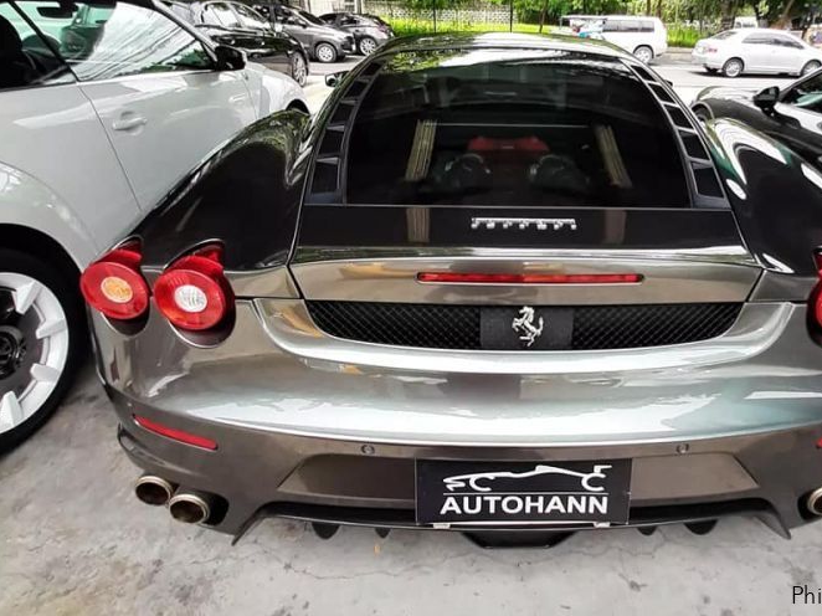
Compute the real length of the black license plate @ (x=523, y=493). Round it. Reply in plain English.
Answer: 46 cm, roughly.
How wide should I open the fingers to get around the round taillight lens @ (x=194, y=293)? Round it. Reply in plain English.
Answer: 17 cm or so.
The black mesh grille @ (x=467, y=323) is how far from the camera? Round it. Reply in plain English.
Answer: Roughly 145 cm from the viewpoint.
Before I go further, how long is the red taillight lens @ (x=524, y=277)? Round it. Reply in plain English.
Answer: Around 47 cm, longest side.
What length does the black mesh grille @ (x=467, y=323) have? Round it. Reply in plain English.
Answer: Approximately 91 cm.
